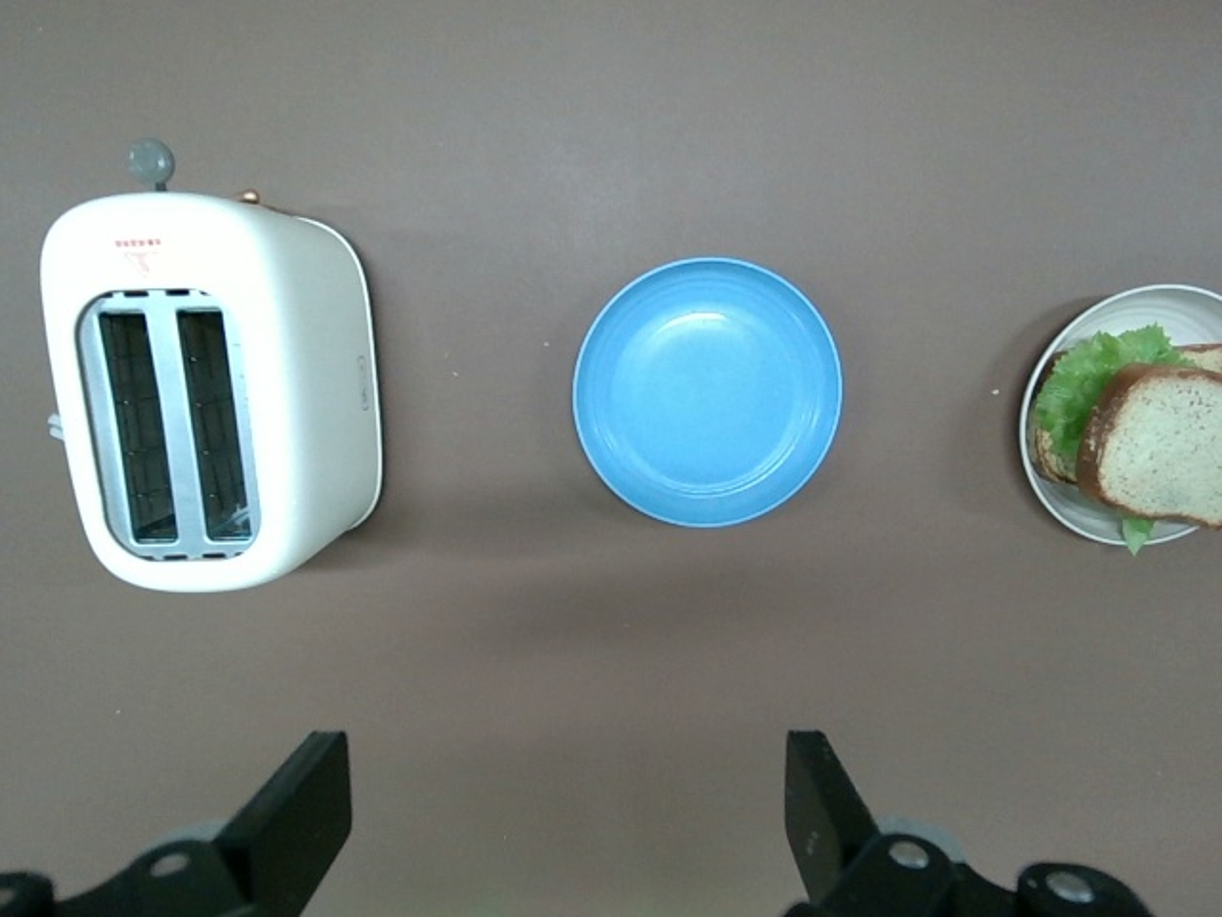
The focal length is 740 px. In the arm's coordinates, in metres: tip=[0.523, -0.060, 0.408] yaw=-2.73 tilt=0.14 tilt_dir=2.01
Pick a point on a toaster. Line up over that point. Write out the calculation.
Toaster: pixel (210, 325)
Going straight down, the gripper lands at: (600, 430)
Error right in the image: about -0.218 m
Error up in the image: about 0.088 m
Image right, in the arm's axes = (cos(yaw), sin(yaw)) = (cos(-2.73), sin(-2.73)) = (-0.916, -0.400)
Image up, in the arm's axes = (-sin(yaw), cos(yaw)) = (0.400, -0.916)
Move = error right * image right + error up * image up = -0.218 * (-0.916, -0.400) + 0.088 * (0.400, -0.916) = (0.235, 0.007) m
New position = tip + move = (0.523, -0.060) + (0.235, 0.007) = (0.758, -0.053) m
Distance to move = sqrt(0.235^2 + 0.007^2) = 0.235 m
Lined up before moving (within 0.02 m)? 0.235 >= 0.02, so no
